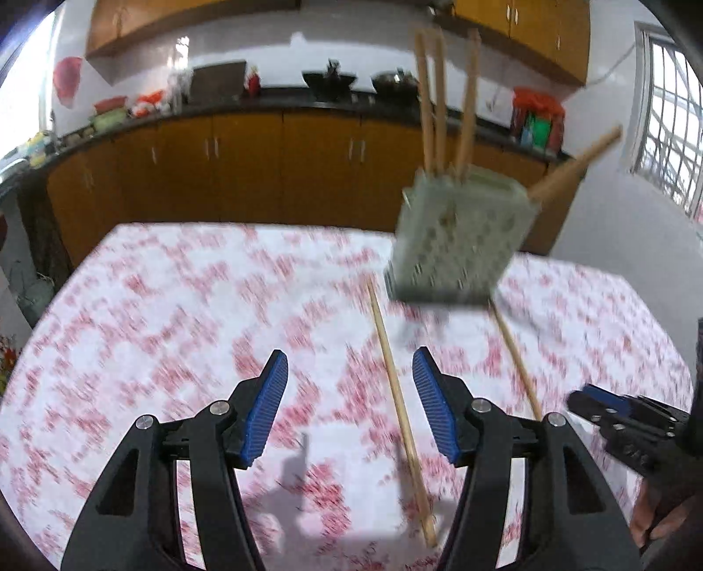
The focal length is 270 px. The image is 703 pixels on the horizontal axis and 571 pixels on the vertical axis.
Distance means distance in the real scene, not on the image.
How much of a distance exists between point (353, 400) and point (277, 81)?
1.953 metres

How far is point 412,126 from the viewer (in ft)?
3.866

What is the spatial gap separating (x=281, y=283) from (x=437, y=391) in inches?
9.50

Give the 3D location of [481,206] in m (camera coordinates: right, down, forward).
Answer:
(0.117, -0.071, 0.215)

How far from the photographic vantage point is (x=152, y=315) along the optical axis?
23.1 centimetres

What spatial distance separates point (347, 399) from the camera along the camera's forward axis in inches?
7.99

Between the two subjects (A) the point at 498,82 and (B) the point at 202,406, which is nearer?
(B) the point at 202,406

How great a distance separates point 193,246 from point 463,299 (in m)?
0.359

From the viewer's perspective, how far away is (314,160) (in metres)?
1.284

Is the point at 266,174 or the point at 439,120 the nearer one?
the point at 439,120

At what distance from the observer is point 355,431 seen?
0.595 ft

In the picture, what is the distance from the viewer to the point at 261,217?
147.7 cm

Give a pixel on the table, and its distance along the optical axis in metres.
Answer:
[154, 307], 0.239 metres

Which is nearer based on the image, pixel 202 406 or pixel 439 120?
pixel 439 120

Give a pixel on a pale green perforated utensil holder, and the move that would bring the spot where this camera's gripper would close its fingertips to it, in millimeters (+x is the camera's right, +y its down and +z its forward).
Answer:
(457,243), offset (103, -75, 115)

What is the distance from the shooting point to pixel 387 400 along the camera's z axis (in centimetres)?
20.5

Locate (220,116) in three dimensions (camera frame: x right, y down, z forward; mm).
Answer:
(-667, -867, 1072)

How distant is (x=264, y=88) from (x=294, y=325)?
1.873 m

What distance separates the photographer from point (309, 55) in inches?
50.81
